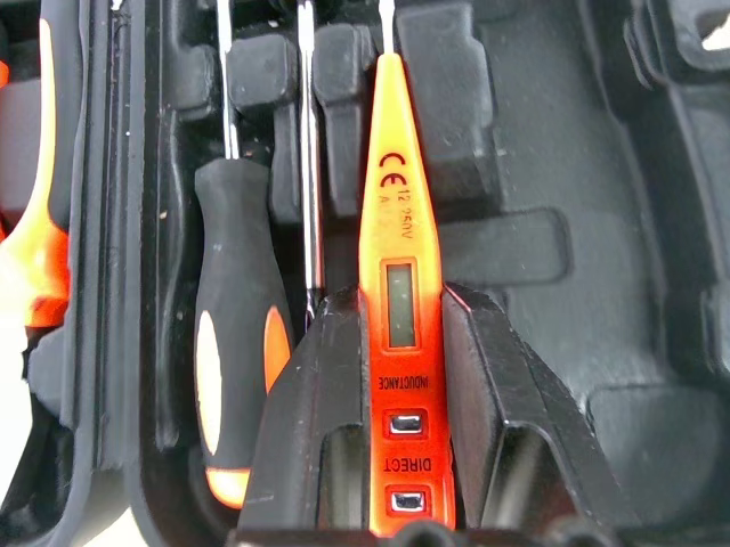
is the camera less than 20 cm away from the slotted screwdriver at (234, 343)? yes
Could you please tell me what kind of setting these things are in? A black plastic tool case
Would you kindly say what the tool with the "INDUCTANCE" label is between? It is between the two dark jaws of the gripper.
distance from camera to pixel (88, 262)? approximately 11.1 cm
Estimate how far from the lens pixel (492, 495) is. approximately 6.4 cm
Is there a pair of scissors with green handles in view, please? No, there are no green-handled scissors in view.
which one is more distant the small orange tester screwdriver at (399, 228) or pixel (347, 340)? the small orange tester screwdriver at (399, 228)
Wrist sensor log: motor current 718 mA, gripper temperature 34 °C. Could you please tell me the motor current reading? 718 mA
